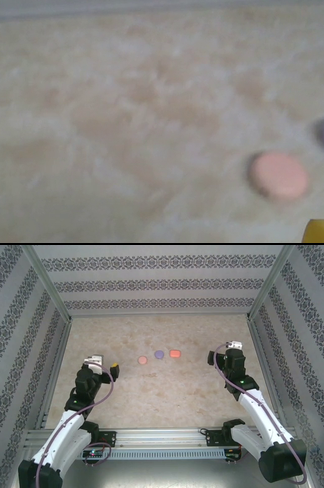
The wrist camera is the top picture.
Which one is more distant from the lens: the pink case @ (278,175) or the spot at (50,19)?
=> I'd go with the spot at (50,19).
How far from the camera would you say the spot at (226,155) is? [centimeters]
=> Depth: 34.3 cm.
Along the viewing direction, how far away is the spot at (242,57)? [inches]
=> 18.2 in or so.
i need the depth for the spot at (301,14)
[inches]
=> Maybe 22.0 in.
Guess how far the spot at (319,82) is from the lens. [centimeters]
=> Looks like 43.6 cm.
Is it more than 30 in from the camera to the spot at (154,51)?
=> No
